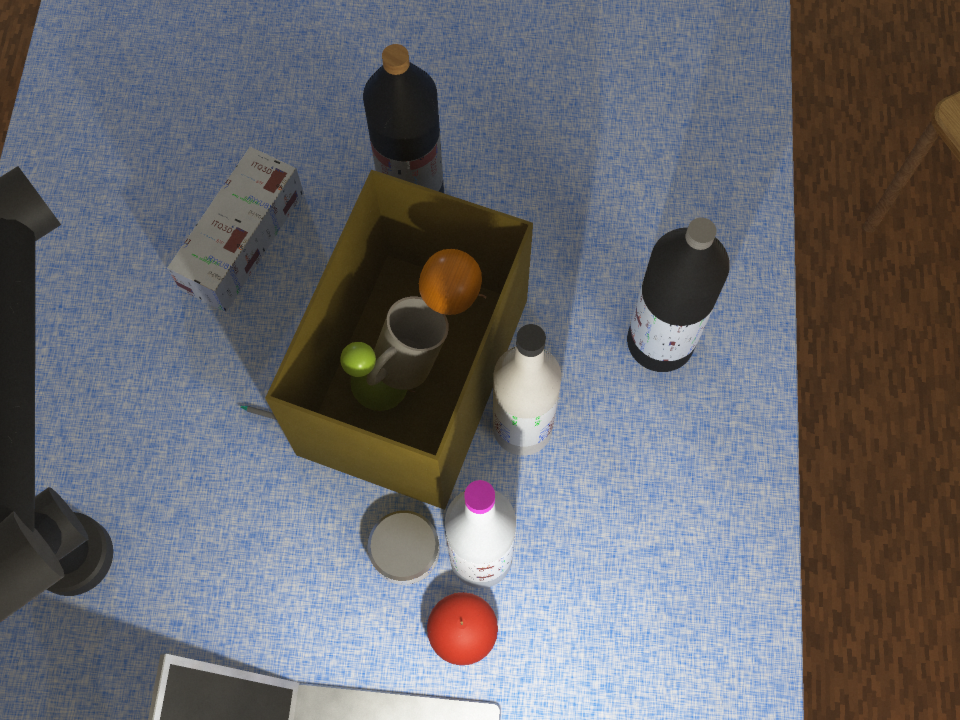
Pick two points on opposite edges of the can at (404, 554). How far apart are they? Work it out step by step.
Real size ≈ 8.8 cm
Edges: (404, 510), (404, 584)
Size in the image = 584 − 510 = 74 px
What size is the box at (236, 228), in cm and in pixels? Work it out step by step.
Real size ≈ 20.9 cm
Edges: (193, 295), (280, 161)
Size in the image = √((280 − 193)² + (295 − 161)²) = 160 px
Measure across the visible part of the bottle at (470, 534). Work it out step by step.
Real size ≈ 7.2 cm
Edges: (446, 534), (514, 534)
Size in the image = 514 − 446 = 68 px
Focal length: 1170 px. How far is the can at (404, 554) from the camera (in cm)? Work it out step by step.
Distance = focal length × real size / size in the image = 1170 × 8.8 / 74 = 139.1 cm
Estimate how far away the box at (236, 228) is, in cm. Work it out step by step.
Distance = focal length × real size / size in the image = 1170 × 20.9 / 160 = 152.8 cm
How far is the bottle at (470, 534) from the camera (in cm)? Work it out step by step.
Distance = focal length × real size / size in the image = 1170 × 7.2 / 68 = 123.9 cm
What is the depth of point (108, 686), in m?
1.366
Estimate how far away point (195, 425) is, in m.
1.479
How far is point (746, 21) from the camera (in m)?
1.694
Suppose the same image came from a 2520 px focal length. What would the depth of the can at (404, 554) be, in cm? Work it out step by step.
Distance = focal length × real size / size in the image = 2520 × 8.8 / 74 = 299.7 cm
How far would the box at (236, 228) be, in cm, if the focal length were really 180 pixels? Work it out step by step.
Distance = focal length × real size / size in the image = 180 × 20.9 / 160 = 23.5 cm
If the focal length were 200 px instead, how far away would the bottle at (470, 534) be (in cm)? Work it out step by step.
Distance = focal length × real size / size in the image = 200 × 7.2 / 68 = 21.2 cm
